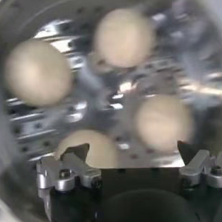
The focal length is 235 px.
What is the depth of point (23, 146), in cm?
27.1
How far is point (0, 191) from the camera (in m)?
0.21
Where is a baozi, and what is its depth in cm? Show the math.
Location: (124, 37)
Edges: (103, 59), (145, 17)
Size in the image = sqrt((145 - 103)^2 + (59 - 17)^2) = 59 px
Real size ≈ 7.4 cm
Distance = focal length * real size / size in the image = 235 * 7.4 / 59 = 29.5 cm
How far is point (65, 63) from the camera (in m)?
0.27
